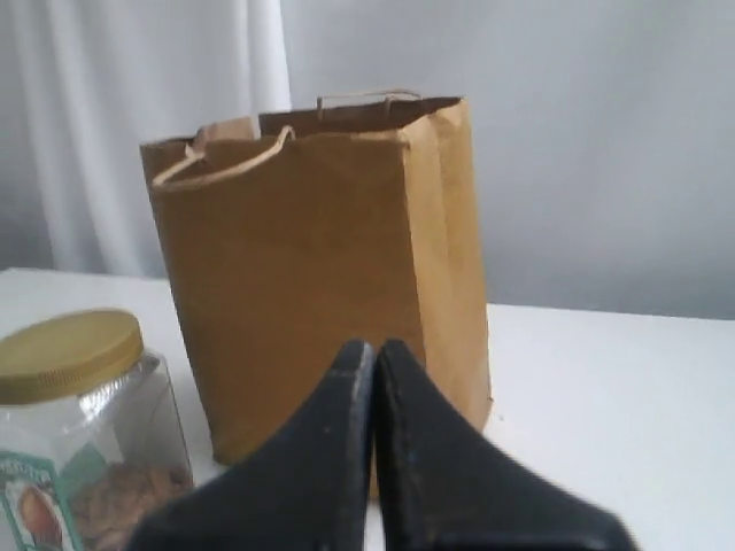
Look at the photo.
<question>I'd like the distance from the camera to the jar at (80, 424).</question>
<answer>33.9 centimetres</answer>
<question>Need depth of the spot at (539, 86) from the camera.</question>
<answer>72.0 centimetres</answer>
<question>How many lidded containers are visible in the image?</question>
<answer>There is one lidded container.</answer>
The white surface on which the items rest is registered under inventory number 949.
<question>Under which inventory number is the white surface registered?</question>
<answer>Inventory number 949.</answer>
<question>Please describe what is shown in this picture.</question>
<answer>A brown paper bag with handles stands on a white surface beside a clear jar with a yellowish lid, with a dark gripper in the foreground and a pale backdrop behind.</answer>
